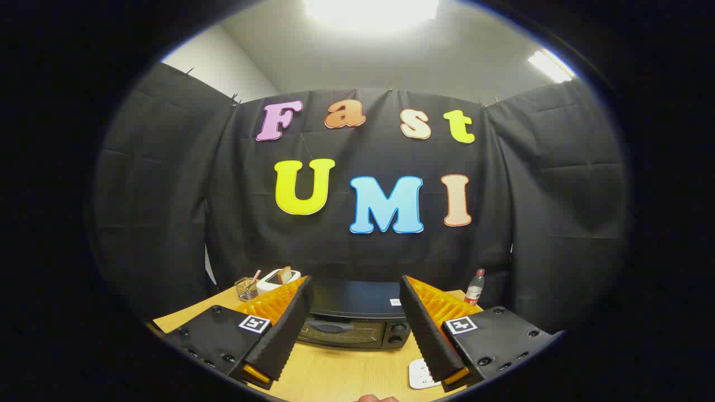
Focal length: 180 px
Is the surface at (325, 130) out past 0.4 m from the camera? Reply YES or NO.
YES.
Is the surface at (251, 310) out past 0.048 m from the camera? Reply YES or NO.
YES.
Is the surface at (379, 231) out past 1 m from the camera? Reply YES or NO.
NO.
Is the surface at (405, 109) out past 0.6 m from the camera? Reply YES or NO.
YES.
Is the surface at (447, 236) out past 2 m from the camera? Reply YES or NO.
NO.
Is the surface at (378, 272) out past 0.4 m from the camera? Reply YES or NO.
YES.
